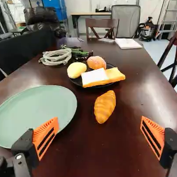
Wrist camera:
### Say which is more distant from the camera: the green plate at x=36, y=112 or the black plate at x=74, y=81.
the black plate

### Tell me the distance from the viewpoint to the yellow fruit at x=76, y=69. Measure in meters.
0.473 m

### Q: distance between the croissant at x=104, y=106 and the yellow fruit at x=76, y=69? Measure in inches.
9.8 in

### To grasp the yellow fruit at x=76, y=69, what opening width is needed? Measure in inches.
2.6 in

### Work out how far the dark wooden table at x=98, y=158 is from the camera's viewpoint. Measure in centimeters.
24.3 cm

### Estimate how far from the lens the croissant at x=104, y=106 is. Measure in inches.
12.5 in

